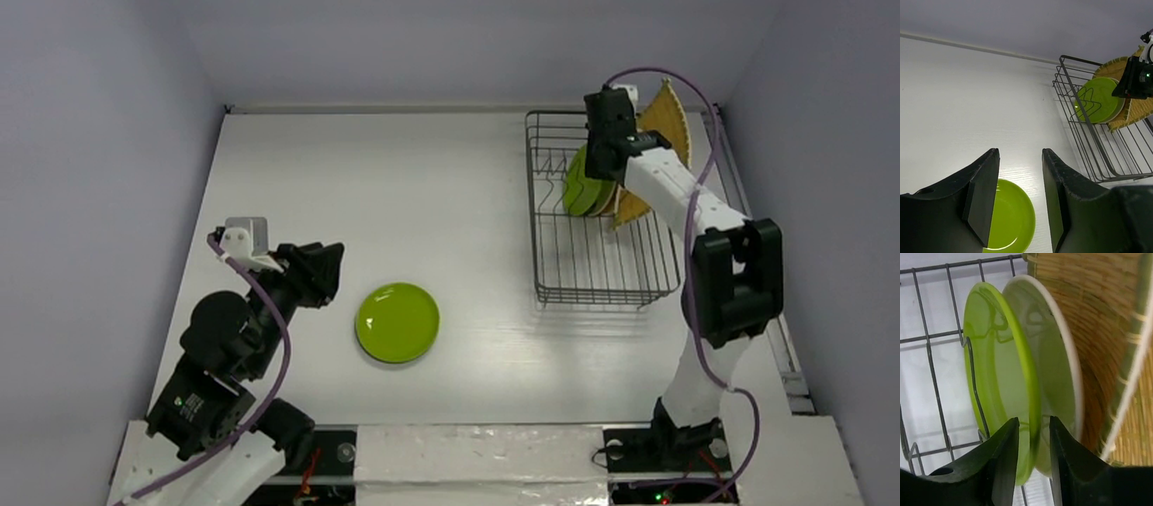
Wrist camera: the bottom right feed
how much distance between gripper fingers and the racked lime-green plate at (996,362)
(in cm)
approximately 7.6 centimetres
